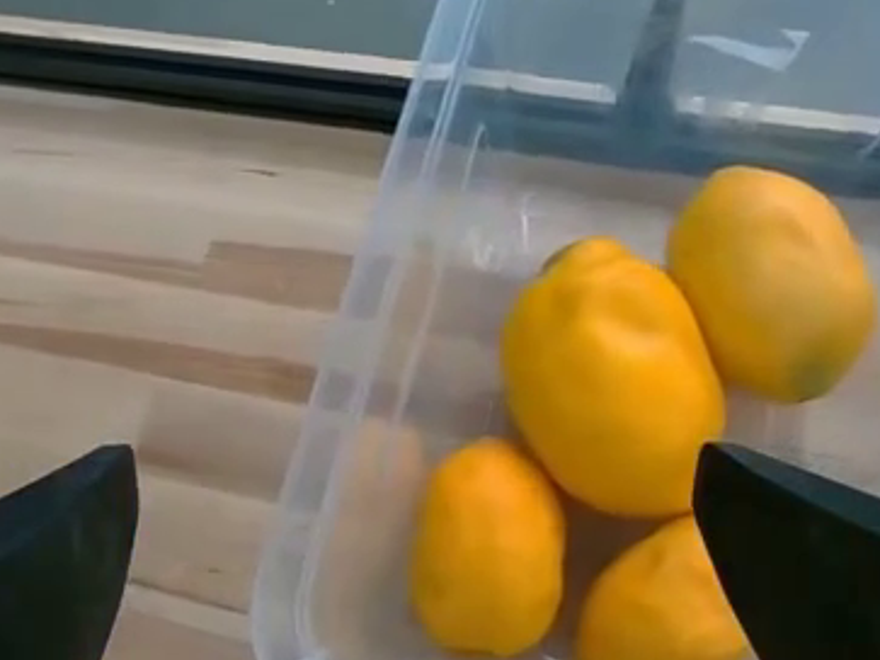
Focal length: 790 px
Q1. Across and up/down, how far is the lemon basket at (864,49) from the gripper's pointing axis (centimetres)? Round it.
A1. right 15 centimeters and up 6 centimeters

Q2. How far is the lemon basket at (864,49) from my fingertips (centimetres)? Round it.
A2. 23 centimeters

